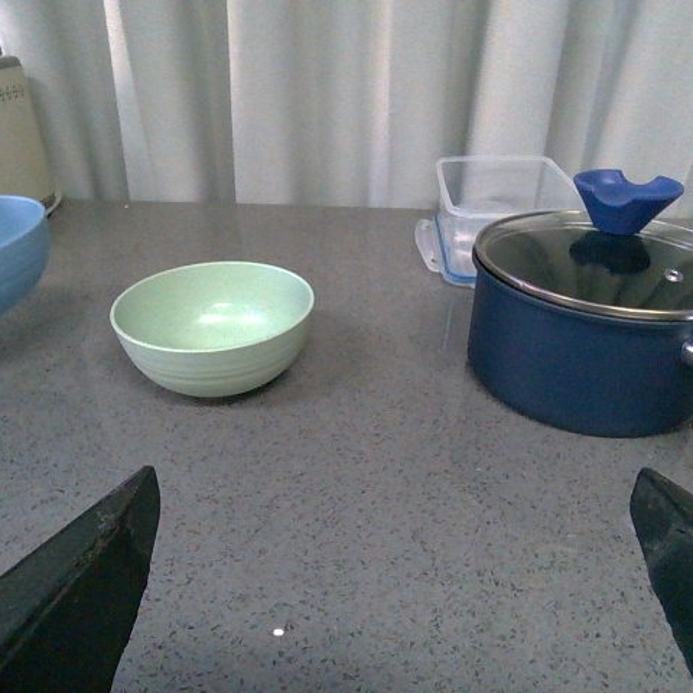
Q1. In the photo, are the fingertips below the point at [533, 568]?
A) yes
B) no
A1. B

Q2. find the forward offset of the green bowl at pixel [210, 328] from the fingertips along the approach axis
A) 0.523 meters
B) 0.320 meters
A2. B

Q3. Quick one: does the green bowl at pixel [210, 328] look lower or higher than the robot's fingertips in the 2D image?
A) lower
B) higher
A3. B

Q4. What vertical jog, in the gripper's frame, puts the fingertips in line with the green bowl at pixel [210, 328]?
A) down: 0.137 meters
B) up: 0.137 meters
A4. A

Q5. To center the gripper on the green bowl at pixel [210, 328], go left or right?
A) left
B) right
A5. A

